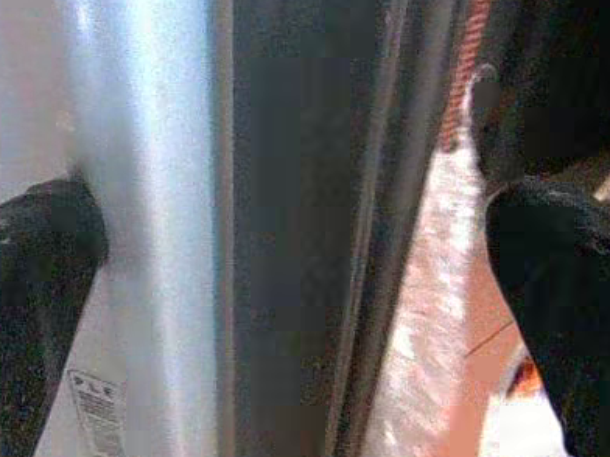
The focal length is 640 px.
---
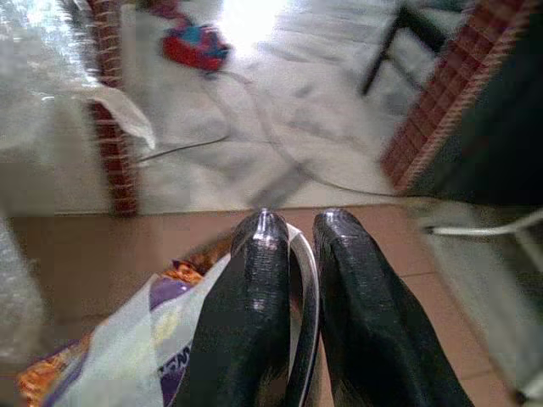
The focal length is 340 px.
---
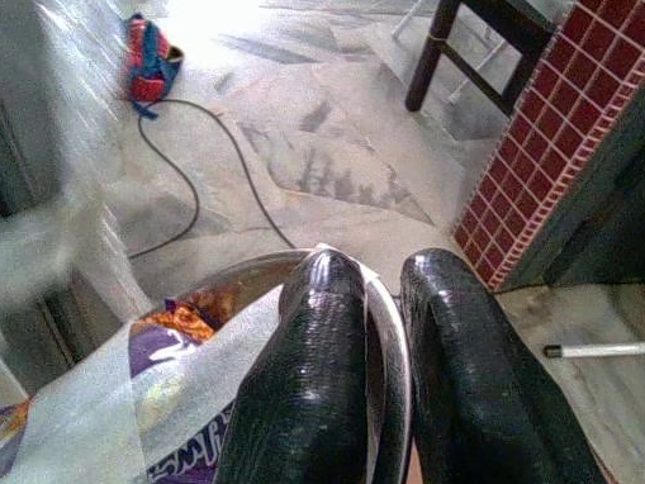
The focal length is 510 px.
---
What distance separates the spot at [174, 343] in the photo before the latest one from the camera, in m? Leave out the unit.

0.136

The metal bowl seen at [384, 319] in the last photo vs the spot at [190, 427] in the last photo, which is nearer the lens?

metal bowl seen at [384, 319] in the last photo

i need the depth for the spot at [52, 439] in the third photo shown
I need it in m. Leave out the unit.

0.145

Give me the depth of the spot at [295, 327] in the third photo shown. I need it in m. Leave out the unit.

0.070

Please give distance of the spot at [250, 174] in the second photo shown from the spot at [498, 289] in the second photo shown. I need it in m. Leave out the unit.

0.828

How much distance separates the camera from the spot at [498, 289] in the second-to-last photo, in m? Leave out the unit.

1.027

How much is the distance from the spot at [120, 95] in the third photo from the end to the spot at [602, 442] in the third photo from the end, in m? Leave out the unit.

0.074

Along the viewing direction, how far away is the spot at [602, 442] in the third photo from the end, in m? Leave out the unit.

0.077

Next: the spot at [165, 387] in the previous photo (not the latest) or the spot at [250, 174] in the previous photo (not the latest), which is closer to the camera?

spot at [165, 387] in the previous photo (not the latest)

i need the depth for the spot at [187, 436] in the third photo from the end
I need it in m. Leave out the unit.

0.139

